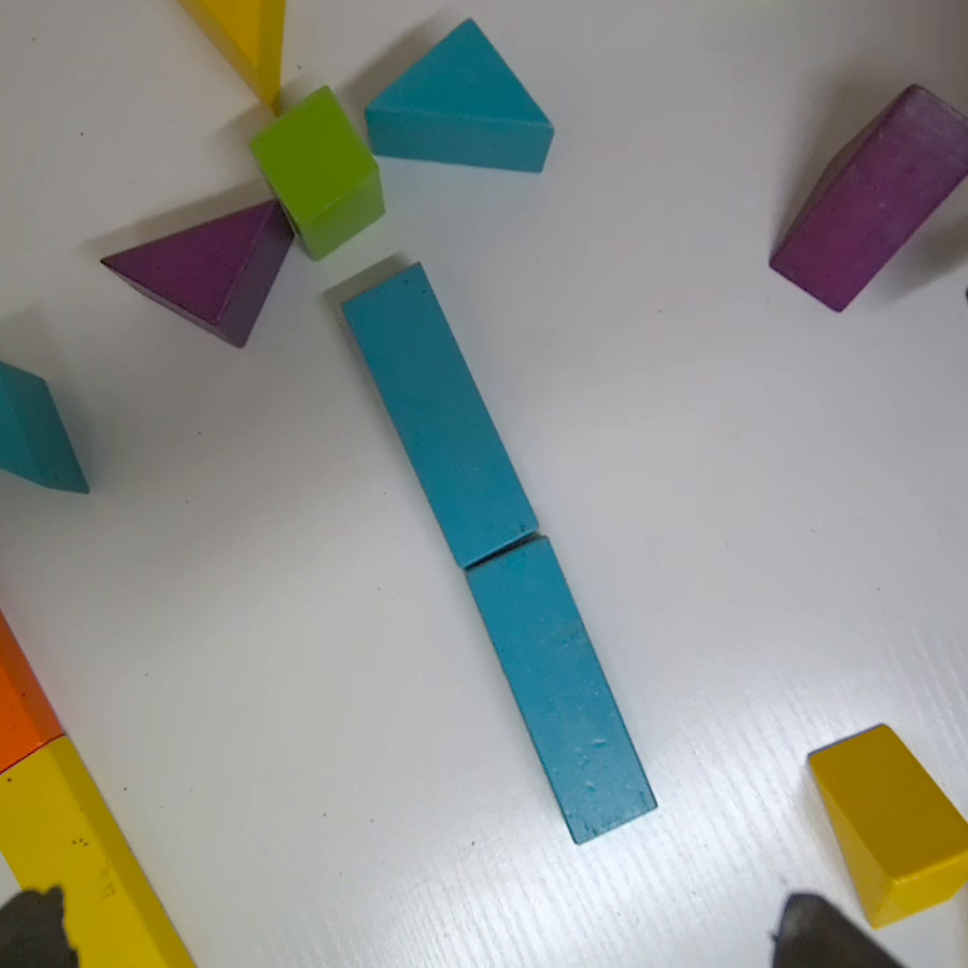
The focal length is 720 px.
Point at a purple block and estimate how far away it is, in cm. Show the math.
Location: (920, 145)
Endpoints: (834, 159), (915, 231)
Size in pixels = sqrt((915 - 834)^2 + (231 - 159)^2) = 108 px
Actual size ≈ 3.2 cm
Depth = focal length * actual size / size in pixels = 720 * 3.2 / 108 = 21.3 cm
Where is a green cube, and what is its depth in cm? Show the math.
Location: (310, 151)
Endpoints: (279, 200), (365, 144)
Size in pixels = sqrt((365 - 279)^2 + (200 - 144)^2) = 103 px
Actual size ≈ 3.1 cm
Depth = focal length * actual size / size in pixels = 720 * 3.1 / 103 = 21.7 cm
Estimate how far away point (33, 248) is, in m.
0.250
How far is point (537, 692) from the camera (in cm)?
23.2
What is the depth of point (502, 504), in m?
0.232
